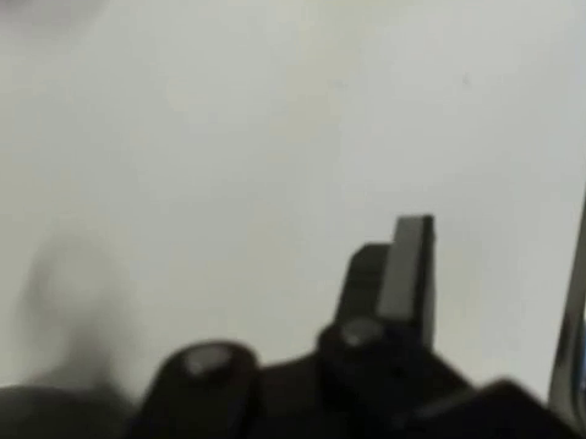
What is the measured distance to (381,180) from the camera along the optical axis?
33.1 centimetres

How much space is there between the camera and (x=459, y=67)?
0.970 ft

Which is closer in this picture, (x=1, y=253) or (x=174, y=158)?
(x=174, y=158)

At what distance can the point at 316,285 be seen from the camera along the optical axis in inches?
14.46

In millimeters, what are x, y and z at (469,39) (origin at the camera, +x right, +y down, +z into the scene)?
(58, -60, 291)

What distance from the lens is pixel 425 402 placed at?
102mm

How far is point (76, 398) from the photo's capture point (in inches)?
19.08

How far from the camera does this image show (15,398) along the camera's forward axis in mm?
481

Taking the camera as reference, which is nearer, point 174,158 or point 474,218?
point 474,218

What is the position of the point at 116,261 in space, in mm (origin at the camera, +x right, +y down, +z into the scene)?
(-80, 19, 453)

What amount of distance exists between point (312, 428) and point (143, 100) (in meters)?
0.31

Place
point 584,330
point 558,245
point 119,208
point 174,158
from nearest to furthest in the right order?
1. point 584,330
2. point 558,245
3. point 174,158
4. point 119,208

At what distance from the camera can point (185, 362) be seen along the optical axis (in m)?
0.11

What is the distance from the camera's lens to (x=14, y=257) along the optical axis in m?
0.51

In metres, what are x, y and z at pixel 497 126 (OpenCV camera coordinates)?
(0.067, -0.031, 0.291)

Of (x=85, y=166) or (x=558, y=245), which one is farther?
(x=85, y=166)

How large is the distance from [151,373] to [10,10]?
18.6 cm

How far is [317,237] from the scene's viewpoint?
36.1 centimetres

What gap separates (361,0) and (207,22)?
3.16 inches

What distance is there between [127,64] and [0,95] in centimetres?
10.1

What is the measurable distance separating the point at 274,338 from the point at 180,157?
88mm

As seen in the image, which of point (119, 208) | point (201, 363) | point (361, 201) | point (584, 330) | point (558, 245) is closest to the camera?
point (201, 363)

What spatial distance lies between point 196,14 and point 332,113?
78 mm
